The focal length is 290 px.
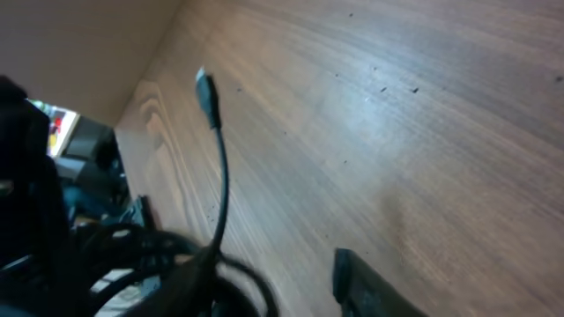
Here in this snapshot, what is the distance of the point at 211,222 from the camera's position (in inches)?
19.16

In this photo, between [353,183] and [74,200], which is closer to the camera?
[353,183]

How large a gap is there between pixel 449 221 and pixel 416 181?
0.048m

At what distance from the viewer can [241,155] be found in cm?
48.0

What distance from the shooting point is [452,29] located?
30.2 centimetres

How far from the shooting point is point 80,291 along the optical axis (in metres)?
0.113

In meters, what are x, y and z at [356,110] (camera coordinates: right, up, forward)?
(0.096, 0.059, 0.356)

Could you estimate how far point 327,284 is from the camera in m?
0.325

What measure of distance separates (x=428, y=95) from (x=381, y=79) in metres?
0.061

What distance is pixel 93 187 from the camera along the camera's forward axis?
2.386 meters

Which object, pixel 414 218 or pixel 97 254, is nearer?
pixel 414 218

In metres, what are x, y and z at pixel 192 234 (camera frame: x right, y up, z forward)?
(-0.156, -0.139, 0.515)

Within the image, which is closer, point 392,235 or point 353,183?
point 392,235

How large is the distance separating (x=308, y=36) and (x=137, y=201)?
517 millimetres

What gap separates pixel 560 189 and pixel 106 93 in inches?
39.82

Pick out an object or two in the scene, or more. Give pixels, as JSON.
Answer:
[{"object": "small plug", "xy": [207, 92]}]

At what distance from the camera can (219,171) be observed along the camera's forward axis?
19.89 inches

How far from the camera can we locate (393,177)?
12.04 inches
